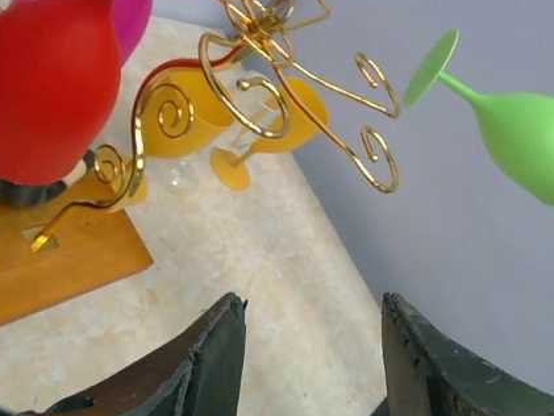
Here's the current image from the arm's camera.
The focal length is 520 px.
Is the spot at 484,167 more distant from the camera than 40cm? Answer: yes
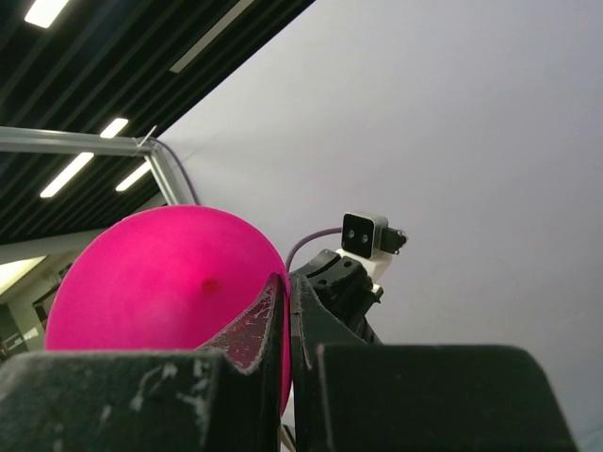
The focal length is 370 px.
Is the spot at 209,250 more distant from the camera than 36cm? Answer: no
